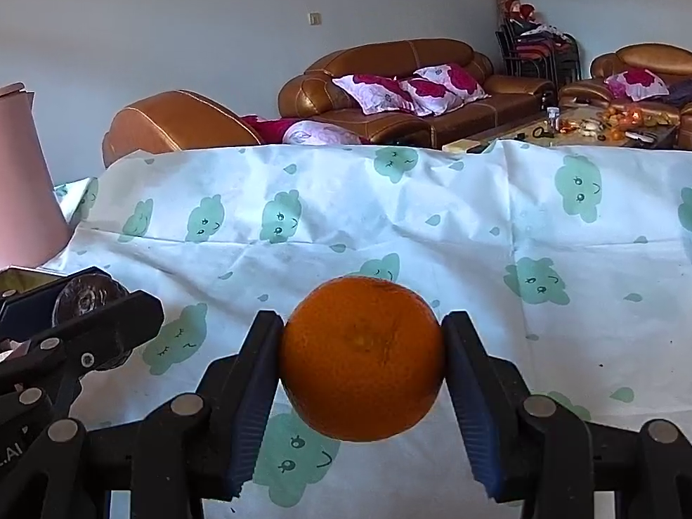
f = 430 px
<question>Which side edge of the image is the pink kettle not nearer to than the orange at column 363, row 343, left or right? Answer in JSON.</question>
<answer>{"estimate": "right"}</answer>
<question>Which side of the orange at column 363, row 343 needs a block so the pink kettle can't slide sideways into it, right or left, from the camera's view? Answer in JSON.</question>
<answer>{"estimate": "left"}</answer>
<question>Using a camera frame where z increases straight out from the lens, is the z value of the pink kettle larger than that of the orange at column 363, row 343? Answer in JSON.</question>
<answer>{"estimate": "yes"}</answer>
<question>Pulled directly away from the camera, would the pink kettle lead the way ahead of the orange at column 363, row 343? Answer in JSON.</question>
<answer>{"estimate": "yes"}</answer>
